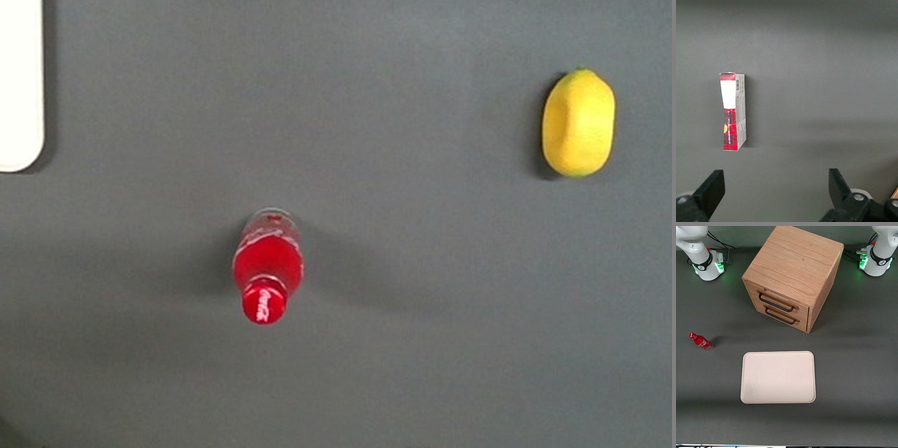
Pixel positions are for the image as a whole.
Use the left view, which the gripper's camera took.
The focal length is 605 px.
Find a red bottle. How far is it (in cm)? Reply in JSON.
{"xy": [268, 267], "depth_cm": 40.6}
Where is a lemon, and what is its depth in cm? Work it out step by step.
Location: (577, 124)
Opposite edges: (574, 177), (582, 69)
Size in pixels = sqrt((582 - 574)**2 + (177 - 69)**2) = 108 px
Real size ~ 8.6 cm
Depth = focal length * real size / size in pixels = 605 * 8.6 / 108 = 48.2 cm
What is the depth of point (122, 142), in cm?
54.0
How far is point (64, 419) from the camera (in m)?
0.617
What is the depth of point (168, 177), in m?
0.546
